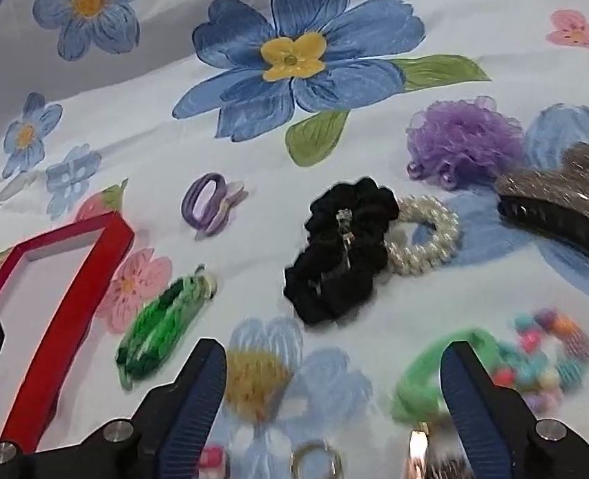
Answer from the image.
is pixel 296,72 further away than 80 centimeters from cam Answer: no
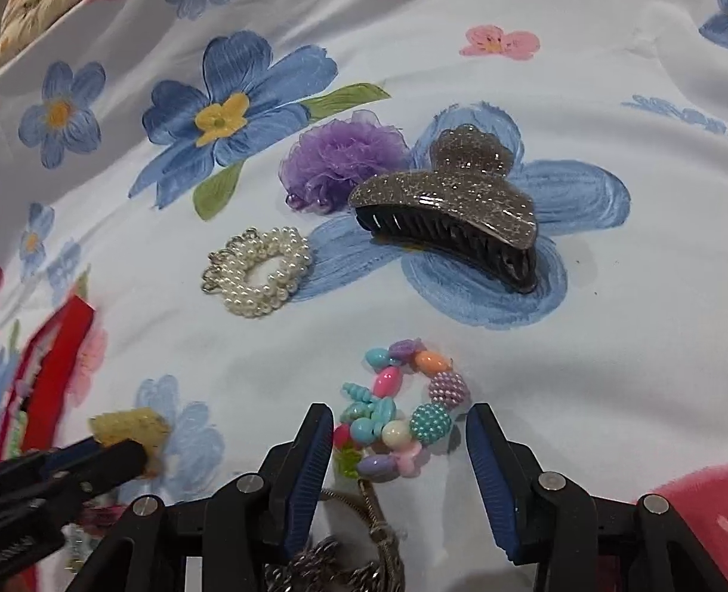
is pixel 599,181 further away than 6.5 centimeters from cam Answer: yes
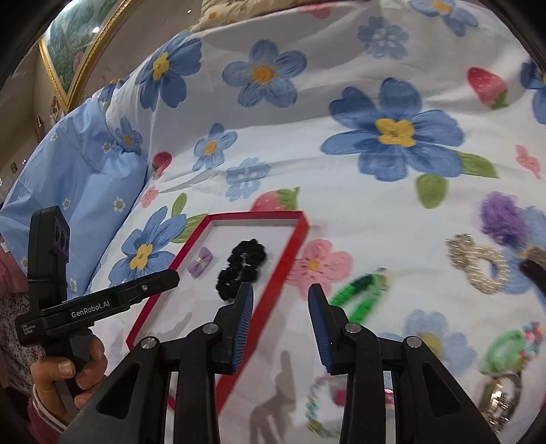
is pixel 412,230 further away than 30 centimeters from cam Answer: no
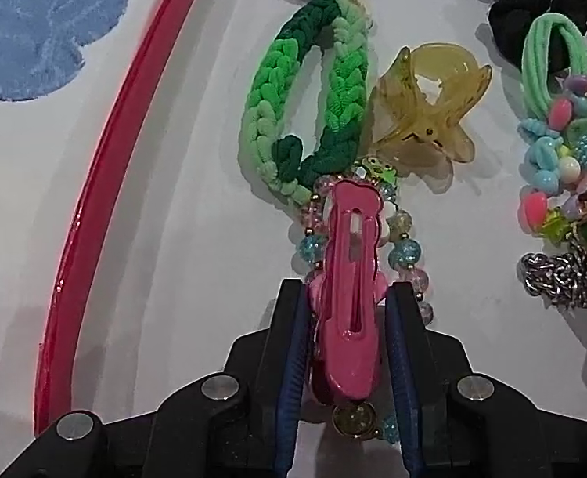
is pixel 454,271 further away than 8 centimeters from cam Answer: yes
